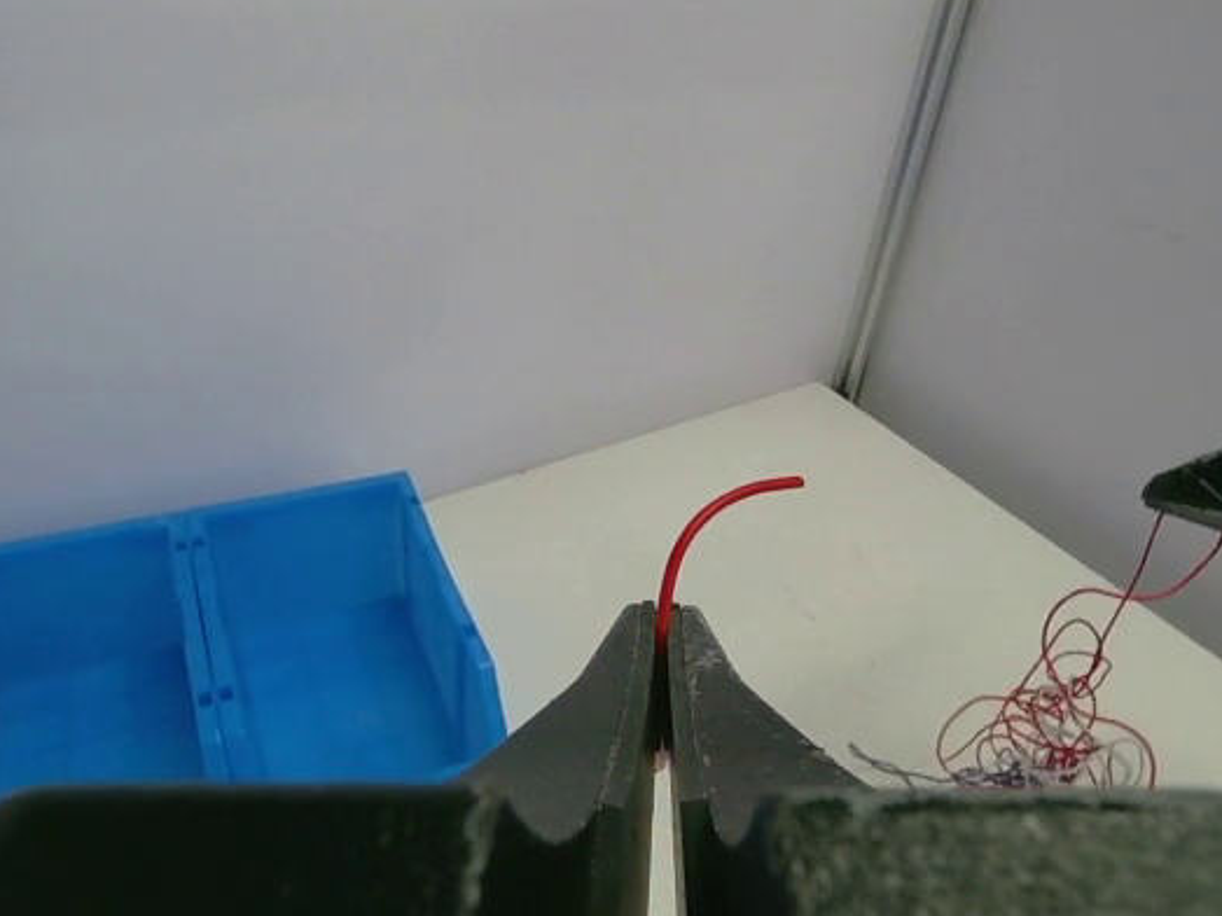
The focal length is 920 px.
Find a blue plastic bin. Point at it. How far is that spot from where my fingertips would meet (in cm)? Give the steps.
Where the fingertips would meet: pixel (661, 625), depth ≈ 14.9 cm
Blue plastic bin: pixel (351, 667), depth ≈ 66.7 cm
Forward = object depth - fingertip depth = 66.7 - 14.9 = 51.8 cm
Right of the fingertips ≈ -23.2 cm
Down from the fingertips ≈ 9.0 cm
Total distance = sqrt(forward^2 + right^2 + down^2) = sqrt(51.8^2 + (-23.2)^2 + 9.0^2) = 57.5 cm
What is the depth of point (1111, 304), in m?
0.84
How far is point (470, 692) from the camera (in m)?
0.57
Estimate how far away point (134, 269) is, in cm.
57.1
